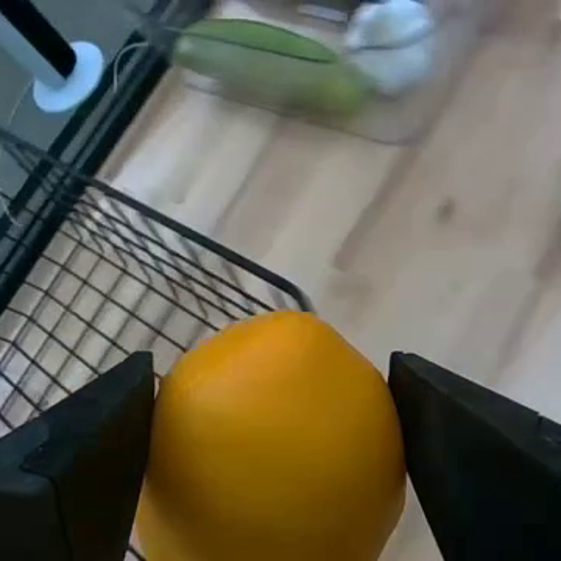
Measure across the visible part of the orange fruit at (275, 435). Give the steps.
Physical size ≈ 4.7 cm
Endpoints: (151, 435), (401, 435)
Size in pixels = 401 − 151 = 250 px
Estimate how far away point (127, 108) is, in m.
0.444
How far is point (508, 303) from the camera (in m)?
0.293
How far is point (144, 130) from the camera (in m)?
0.443
